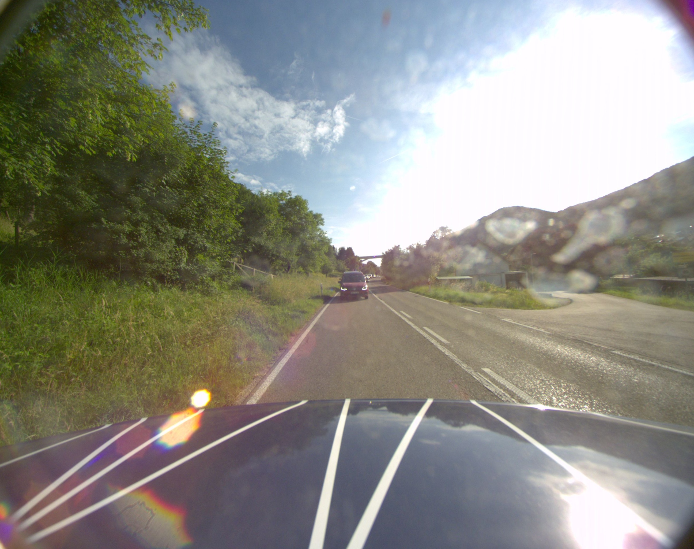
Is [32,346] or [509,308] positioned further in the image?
[509,308]

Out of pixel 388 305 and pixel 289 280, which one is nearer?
pixel 388 305

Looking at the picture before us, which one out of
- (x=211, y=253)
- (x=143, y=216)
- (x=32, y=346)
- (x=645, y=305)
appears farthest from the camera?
(x=645, y=305)

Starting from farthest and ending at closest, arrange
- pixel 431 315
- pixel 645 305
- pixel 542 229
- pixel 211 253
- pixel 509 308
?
1. pixel 542 229
2. pixel 645 305
3. pixel 509 308
4. pixel 211 253
5. pixel 431 315

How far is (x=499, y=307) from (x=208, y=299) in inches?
492

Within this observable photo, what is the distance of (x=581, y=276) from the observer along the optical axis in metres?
35.8

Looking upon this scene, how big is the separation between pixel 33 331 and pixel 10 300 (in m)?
0.87

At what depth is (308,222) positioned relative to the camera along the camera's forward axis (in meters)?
31.2

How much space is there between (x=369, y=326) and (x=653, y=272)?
52.3 meters

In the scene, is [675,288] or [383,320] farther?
[675,288]

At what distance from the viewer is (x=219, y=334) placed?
584 cm

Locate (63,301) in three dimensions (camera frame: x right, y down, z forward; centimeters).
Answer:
(-565, 49, 484)

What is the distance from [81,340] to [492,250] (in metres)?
48.0

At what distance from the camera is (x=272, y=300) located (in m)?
13.1

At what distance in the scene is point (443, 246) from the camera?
102 ft

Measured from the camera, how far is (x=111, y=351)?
14.1 ft

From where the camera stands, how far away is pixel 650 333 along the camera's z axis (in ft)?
22.1

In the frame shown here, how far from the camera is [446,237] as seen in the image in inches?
1281

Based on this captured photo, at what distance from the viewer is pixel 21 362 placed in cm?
337

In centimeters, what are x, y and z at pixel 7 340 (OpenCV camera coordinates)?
(-501, 93, 359)

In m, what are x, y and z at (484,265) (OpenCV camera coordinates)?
(23.82, -2.09, 42.56)

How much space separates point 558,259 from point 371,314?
4189 centimetres

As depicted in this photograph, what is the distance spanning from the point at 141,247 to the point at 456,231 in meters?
33.1
